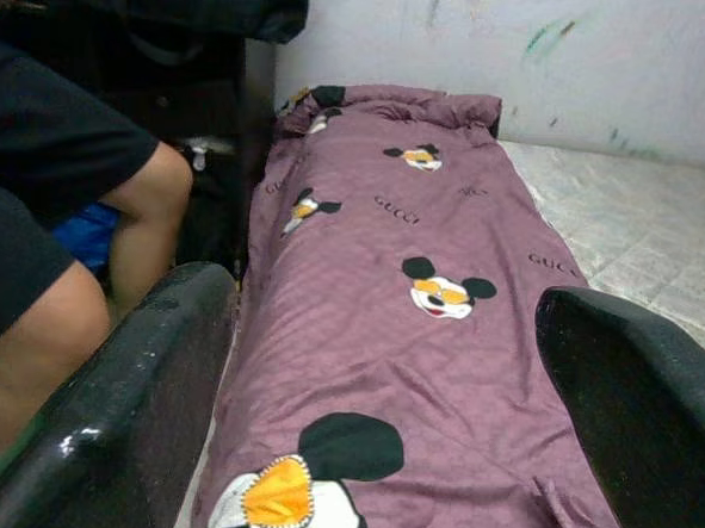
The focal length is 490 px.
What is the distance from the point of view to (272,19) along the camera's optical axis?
893mm

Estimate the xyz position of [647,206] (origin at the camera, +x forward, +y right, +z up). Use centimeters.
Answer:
(109.6, 67.1, 13.1)

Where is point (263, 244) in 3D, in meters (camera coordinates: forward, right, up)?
(1.146, -0.211, 0.045)

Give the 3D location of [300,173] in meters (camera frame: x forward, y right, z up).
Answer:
(1.022, -0.111, 0.190)

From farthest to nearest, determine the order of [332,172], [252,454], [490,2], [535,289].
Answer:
[490,2] → [332,172] → [535,289] → [252,454]

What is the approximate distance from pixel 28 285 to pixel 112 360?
1.741 ft

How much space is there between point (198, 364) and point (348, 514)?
38.2cm

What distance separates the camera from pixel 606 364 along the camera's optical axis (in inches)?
3.00

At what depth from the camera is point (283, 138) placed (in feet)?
4.249

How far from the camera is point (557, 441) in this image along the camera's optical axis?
1.617 feet

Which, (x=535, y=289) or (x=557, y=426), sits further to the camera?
(x=535, y=289)

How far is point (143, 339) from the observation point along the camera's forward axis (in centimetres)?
6.7

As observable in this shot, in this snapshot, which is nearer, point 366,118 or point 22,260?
point 22,260

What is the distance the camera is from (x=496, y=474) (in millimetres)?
446

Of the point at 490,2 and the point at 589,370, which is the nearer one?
the point at 589,370

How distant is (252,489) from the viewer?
44.2 centimetres

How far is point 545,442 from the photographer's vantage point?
0.492 m

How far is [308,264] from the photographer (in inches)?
28.32

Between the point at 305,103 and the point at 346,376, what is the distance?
900 mm

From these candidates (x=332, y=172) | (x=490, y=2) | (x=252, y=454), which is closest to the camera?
(x=252, y=454)

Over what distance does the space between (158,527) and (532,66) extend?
55.88 inches

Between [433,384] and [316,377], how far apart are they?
131mm
